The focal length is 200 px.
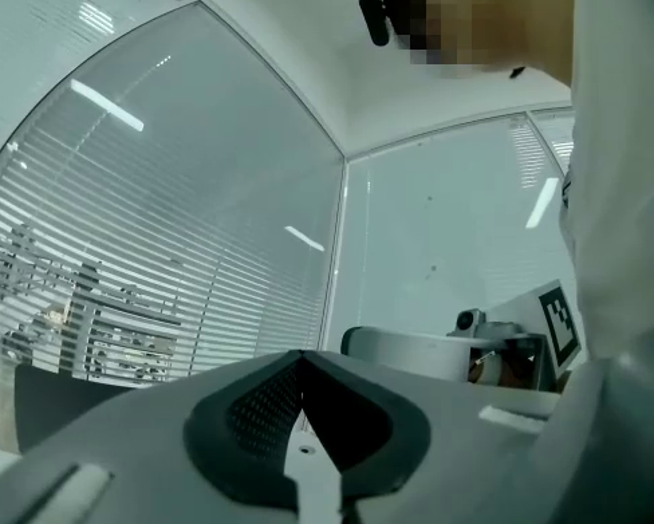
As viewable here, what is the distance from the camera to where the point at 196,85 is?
0.461 m

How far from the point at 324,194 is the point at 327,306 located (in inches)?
24.30

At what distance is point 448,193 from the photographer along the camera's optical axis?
92.0 centimetres

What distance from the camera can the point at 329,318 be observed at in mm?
1029

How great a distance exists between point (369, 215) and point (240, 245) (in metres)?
0.755

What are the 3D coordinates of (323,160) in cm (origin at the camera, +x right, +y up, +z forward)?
(-1.1, 61.6, 113.8)

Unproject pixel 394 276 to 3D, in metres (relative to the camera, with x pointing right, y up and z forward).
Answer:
(0.320, -0.071, 0.945)

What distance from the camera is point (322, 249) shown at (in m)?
1.060

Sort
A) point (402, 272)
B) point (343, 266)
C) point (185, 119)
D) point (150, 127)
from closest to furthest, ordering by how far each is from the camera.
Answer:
point (150, 127), point (185, 119), point (402, 272), point (343, 266)

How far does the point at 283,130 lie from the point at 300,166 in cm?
19.7

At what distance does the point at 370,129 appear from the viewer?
1363 mm

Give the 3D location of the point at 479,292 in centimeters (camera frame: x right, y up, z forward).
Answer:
(61.8, -12.9, 73.3)

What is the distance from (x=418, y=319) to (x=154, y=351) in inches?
36.68

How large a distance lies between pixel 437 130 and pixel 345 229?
85.6cm

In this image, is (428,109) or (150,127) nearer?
(150,127)

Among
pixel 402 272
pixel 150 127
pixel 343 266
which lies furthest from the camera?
pixel 343 266

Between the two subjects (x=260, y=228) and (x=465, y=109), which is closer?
(x=260, y=228)

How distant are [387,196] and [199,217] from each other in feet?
3.156

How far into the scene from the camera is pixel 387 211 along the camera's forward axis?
107.2 centimetres

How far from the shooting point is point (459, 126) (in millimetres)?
982

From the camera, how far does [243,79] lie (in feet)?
2.070

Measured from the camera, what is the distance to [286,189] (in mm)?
840

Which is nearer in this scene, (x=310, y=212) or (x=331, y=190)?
(x=310, y=212)
